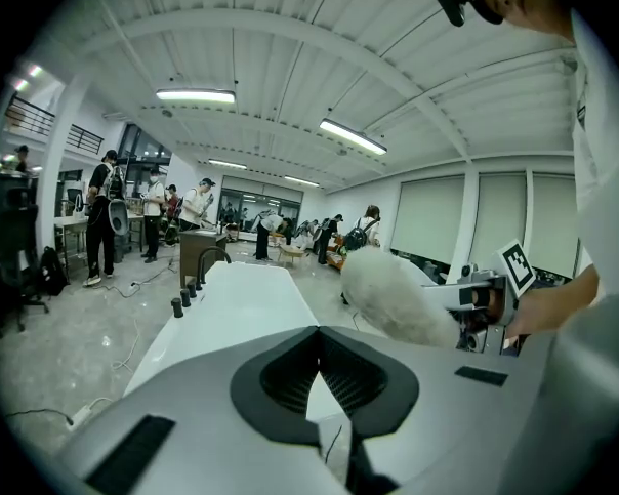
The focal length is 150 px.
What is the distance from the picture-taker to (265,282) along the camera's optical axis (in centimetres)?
125.9

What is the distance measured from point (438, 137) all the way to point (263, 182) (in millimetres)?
4790

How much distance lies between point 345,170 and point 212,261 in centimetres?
405.6

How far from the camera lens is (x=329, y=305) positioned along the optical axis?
7.446 feet

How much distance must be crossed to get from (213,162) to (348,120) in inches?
157.98

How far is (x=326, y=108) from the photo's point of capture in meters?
1.861

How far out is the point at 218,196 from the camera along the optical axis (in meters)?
4.810

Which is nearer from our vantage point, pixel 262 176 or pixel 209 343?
pixel 209 343

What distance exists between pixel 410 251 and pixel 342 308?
1958mm

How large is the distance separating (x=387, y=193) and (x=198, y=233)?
404.8cm

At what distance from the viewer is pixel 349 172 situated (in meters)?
4.248

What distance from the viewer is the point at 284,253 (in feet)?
11.668

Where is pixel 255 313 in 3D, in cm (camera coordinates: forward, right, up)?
(82.7, -31.2, -37.6)

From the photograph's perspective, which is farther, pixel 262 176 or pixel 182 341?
pixel 262 176

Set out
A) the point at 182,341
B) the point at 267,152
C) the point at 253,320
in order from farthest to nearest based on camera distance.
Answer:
the point at 267,152, the point at 253,320, the point at 182,341

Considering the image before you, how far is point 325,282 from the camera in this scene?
319.5 centimetres

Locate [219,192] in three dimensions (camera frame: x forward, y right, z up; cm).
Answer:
(478.7, -307.8, 190.8)

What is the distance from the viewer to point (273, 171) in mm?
4770

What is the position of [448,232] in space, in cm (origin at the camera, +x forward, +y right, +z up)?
(217.5, 246.2, 29.3)

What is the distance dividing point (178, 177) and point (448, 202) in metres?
7.267

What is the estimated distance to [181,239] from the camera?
162.2 cm

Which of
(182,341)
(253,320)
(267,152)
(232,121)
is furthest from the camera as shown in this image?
(267,152)

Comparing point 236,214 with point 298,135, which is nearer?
point 298,135
